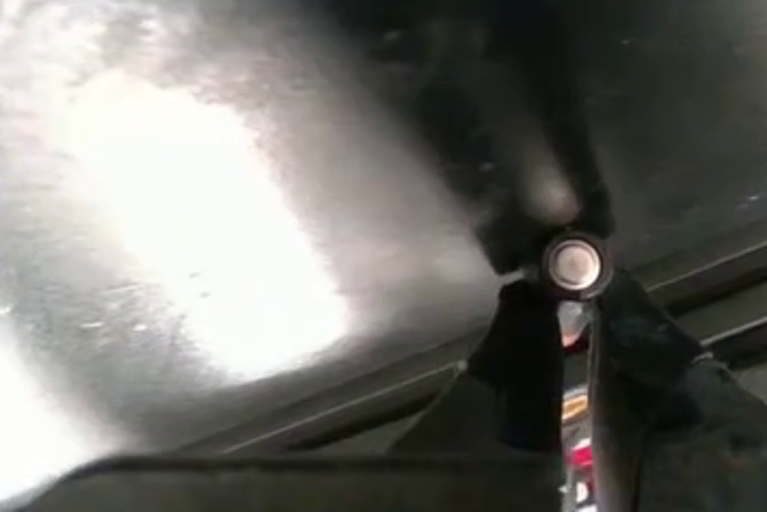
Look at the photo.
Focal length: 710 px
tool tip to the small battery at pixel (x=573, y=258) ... 1.0 centimetres.
